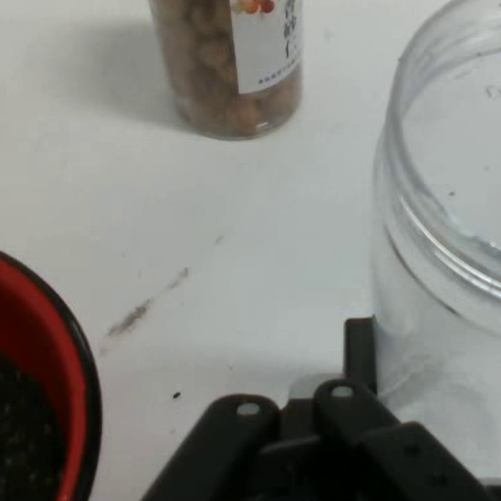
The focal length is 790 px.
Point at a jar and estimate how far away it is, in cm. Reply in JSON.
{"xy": [226, 9], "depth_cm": 30.5}
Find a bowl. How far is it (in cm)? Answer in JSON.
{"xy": [0, 307], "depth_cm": 26.6}
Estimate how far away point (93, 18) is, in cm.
40.6
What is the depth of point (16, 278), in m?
0.257
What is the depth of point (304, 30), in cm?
41.2
